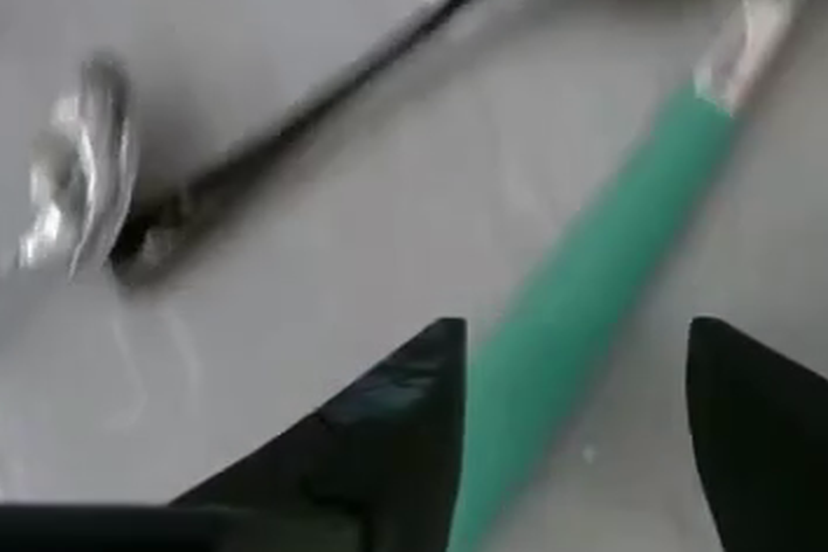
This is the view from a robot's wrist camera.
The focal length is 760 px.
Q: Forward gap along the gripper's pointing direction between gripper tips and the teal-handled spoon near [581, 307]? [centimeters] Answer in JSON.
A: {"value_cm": 2.1}
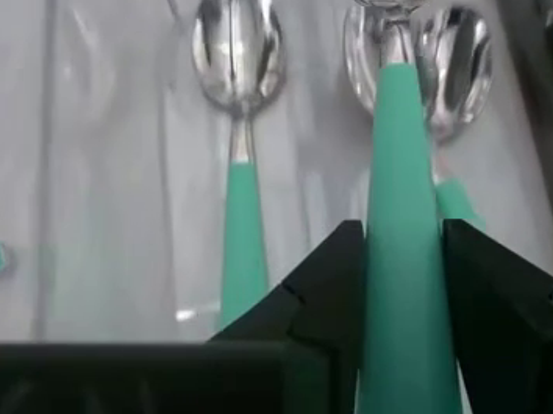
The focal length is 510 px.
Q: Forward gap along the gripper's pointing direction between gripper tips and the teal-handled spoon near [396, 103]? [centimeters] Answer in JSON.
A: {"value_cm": 1.8}
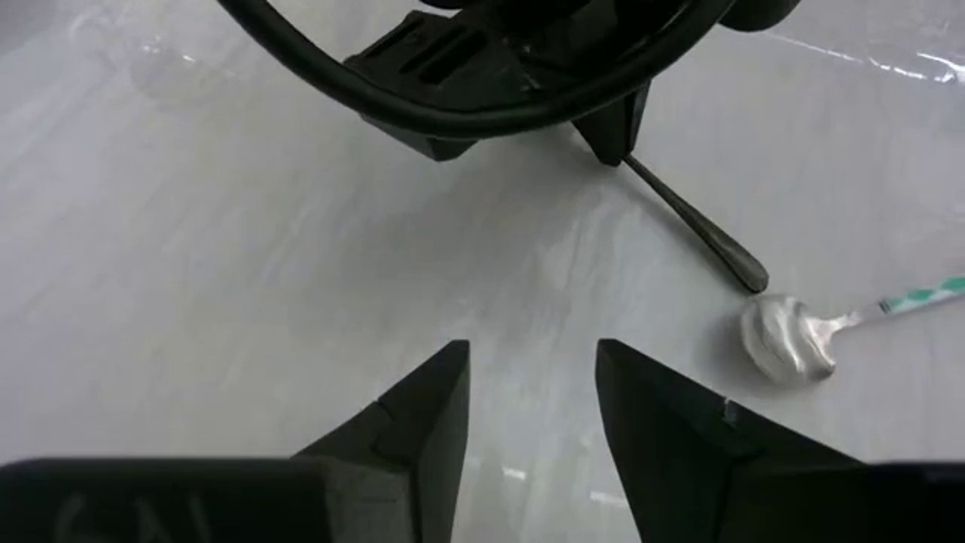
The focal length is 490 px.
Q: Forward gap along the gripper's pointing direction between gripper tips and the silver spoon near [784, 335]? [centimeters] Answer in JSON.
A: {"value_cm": 7.0}
